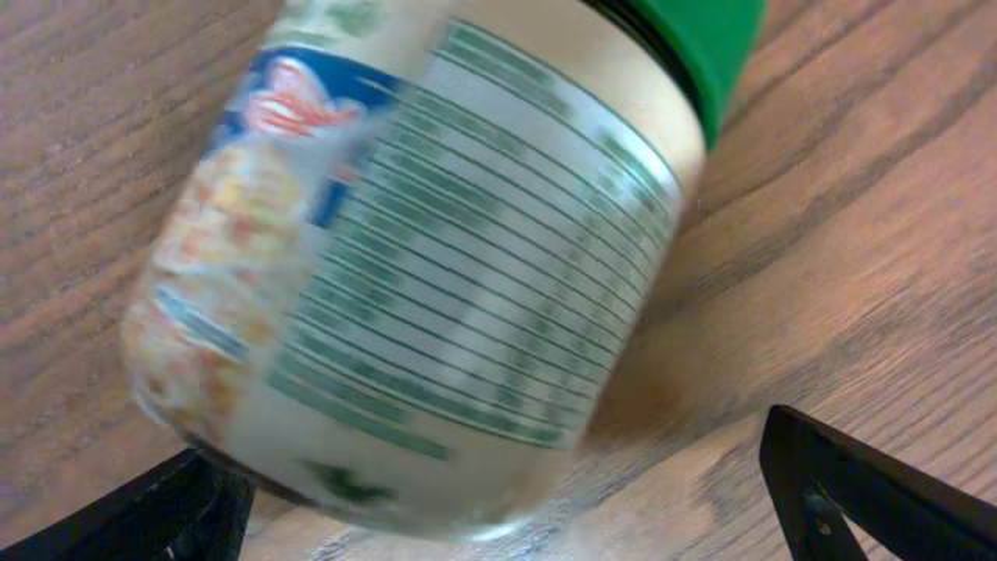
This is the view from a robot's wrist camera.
- What planar nudge makes the fingers point straight at the jar at [421, 265]?
A. 0.8 cm to the left, then 4.7 cm down
B. 0.8 cm to the left, then 4.7 cm up
- B
- How far into the scene is the jar at [421, 265], counting from the camera?
A. 3.2 cm
B. 6.1 cm
- B
